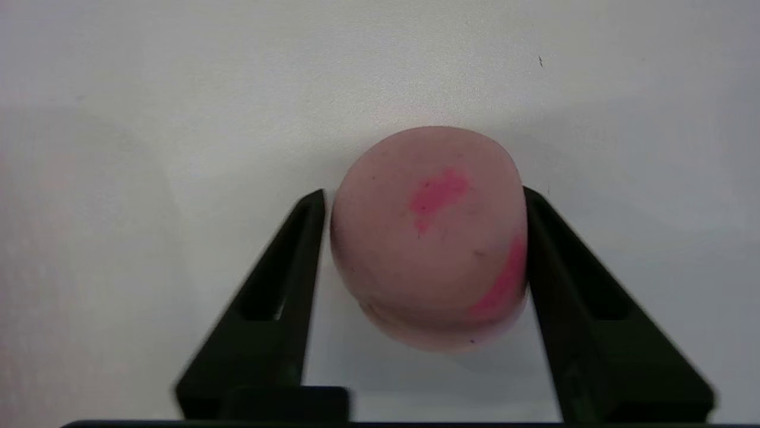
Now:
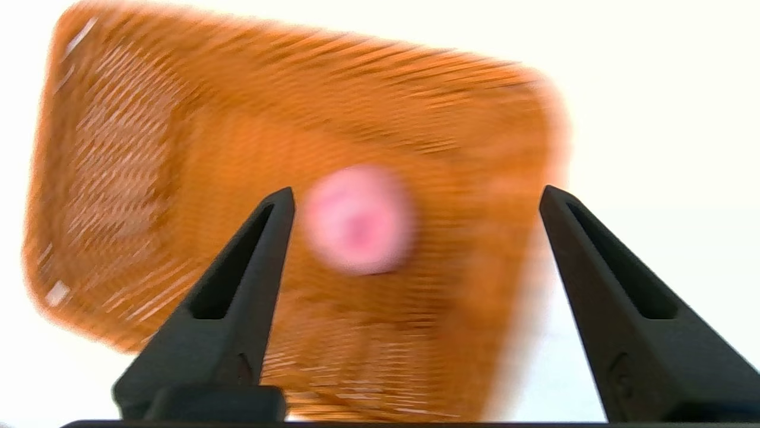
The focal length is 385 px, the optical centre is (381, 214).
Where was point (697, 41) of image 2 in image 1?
out of view
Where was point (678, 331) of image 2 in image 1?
on the gripper
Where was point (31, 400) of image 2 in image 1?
out of view
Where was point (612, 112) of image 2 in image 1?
[198, 48]
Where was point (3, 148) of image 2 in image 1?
out of view
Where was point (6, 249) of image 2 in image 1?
out of view
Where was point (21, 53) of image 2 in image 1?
out of view
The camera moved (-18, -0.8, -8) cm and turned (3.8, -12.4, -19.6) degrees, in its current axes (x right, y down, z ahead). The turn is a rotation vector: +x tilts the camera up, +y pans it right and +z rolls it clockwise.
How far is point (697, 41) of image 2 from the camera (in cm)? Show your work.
Match in image 1: out of view, so can't triangulate
Depth: about 25.6 cm
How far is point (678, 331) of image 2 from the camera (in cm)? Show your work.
Match in image 1: it moves with the camera, so can't triangulate
Depth: about 7.8 cm
